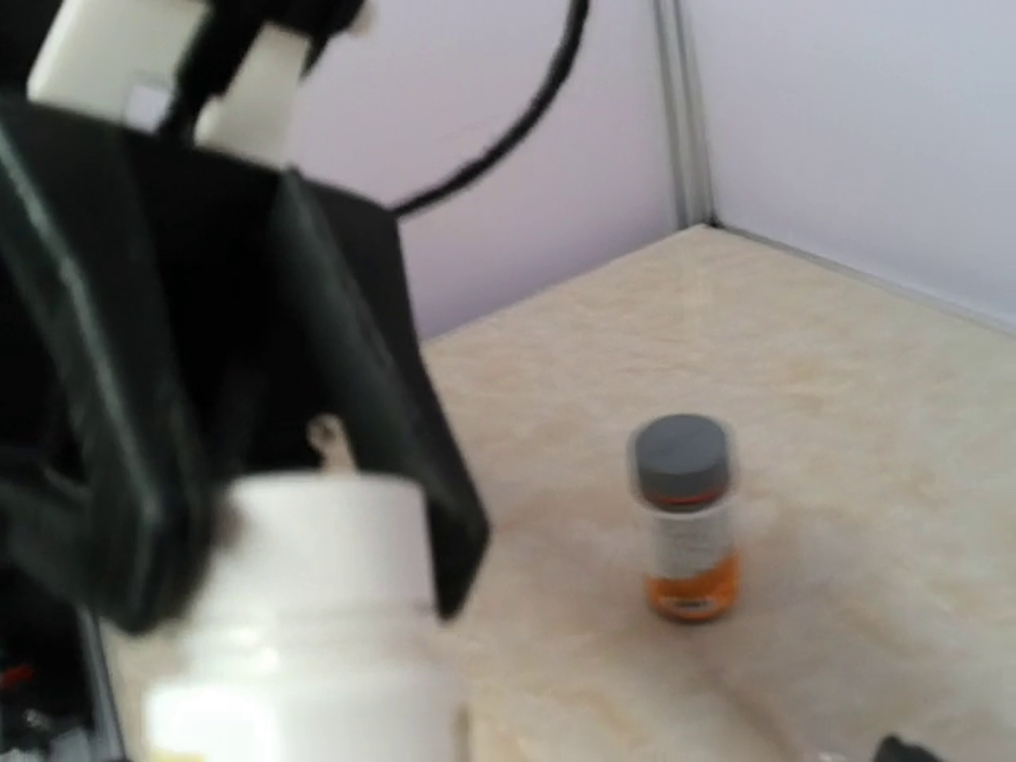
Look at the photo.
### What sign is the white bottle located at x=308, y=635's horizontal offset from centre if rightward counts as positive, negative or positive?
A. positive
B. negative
B.

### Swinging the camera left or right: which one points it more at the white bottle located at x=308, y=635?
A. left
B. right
A.

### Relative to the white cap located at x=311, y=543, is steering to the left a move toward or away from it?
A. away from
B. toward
B.

